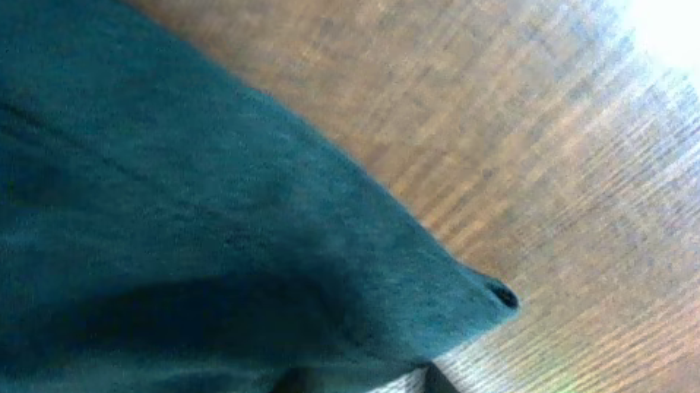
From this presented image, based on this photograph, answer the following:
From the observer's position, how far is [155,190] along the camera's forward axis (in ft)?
0.23

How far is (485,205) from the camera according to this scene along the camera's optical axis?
0.07 meters

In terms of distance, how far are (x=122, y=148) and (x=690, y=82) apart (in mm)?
78

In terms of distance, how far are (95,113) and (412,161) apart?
0.04m

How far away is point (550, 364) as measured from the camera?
97 millimetres

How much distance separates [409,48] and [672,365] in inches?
3.47

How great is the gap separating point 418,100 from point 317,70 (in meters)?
0.01

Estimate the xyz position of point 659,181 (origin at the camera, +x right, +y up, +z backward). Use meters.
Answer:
(0.047, 0.002, -0.070)

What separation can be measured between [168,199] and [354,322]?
37 millimetres

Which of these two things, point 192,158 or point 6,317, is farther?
point 6,317

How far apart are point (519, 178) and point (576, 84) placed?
16 mm

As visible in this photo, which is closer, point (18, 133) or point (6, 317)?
point (18, 133)

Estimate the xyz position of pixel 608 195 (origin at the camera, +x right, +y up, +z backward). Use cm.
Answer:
(4.0, 0.0, -7.2)

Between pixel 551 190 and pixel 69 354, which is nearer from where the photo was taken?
pixel 551 190

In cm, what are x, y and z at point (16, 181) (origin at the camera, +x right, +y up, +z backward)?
(-5.0, 0.2, -7.2)

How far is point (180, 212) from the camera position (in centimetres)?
7.4

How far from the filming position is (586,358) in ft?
0.31

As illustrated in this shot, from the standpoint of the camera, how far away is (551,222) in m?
0.08

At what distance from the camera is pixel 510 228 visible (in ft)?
0.25

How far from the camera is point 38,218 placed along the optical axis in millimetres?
75

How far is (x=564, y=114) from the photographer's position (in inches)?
2.54
